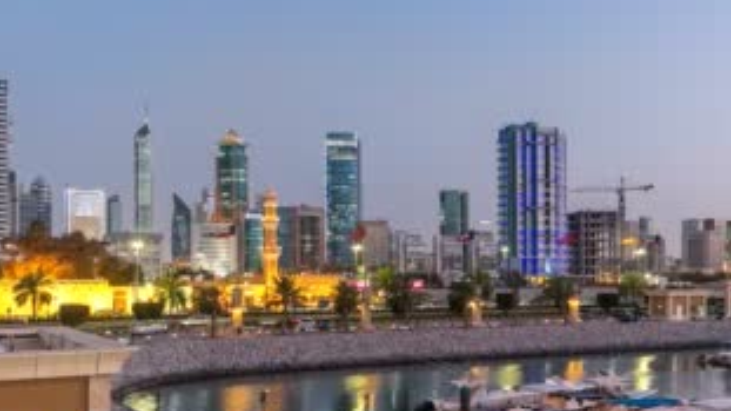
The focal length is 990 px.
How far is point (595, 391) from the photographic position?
5421 cm

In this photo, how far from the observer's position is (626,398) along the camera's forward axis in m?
46.5

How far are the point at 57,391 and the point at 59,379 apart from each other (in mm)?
314

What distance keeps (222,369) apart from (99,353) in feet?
151

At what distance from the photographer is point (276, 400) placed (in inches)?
2291

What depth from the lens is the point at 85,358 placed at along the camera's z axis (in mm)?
23827

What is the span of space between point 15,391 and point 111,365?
221cm

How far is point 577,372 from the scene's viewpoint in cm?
7496

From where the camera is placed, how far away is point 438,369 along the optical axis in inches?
3007

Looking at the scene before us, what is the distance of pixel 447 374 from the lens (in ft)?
241

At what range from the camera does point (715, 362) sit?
77.1 m

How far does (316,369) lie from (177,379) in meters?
11.4

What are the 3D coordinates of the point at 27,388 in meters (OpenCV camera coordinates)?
(-7.94, 4.34, 23.75)

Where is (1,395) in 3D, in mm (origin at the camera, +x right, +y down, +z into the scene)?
(-8412, 4430, 23400)

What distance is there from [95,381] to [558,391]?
114 ft

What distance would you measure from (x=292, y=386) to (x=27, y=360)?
41.9m

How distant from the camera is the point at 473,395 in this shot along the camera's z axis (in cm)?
5287

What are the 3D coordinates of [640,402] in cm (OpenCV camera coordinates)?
(1272, 913, 4471)
